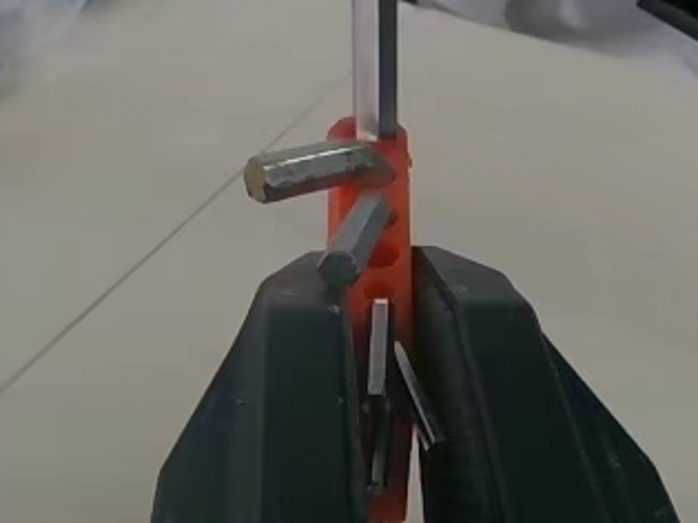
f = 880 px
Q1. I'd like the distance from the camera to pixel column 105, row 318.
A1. 13.3 inches from the camera.

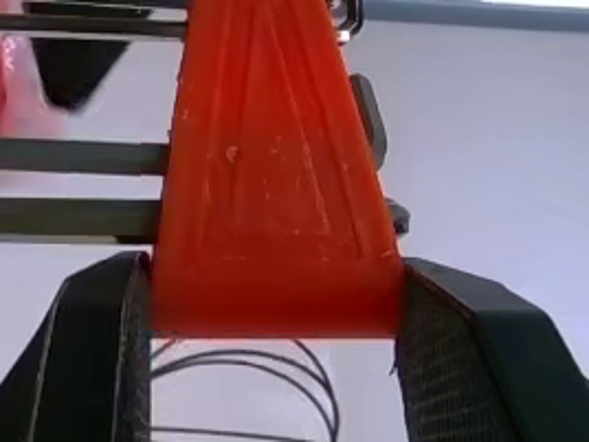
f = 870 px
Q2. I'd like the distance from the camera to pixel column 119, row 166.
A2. 4.7 inches from the camera.

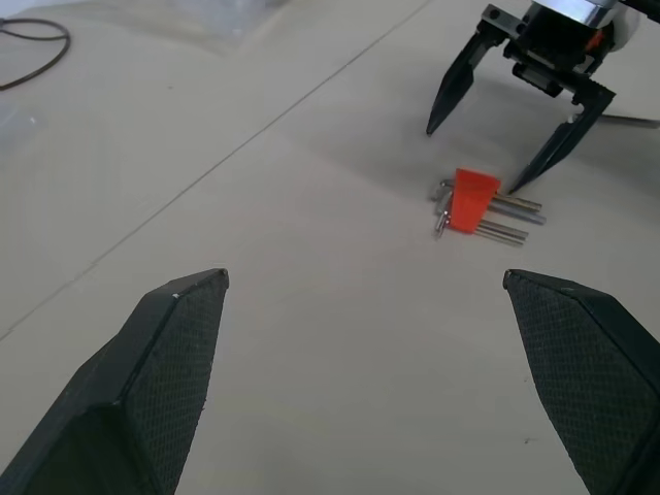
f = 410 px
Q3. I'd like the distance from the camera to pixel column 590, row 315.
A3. 2.8 inches from the camera.

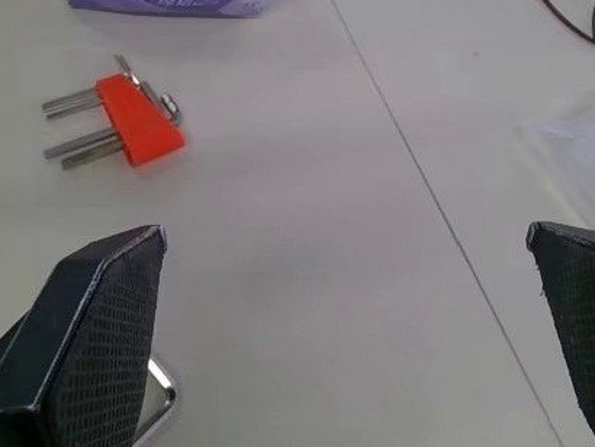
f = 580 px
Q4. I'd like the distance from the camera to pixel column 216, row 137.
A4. 12.3 inches from the camera.

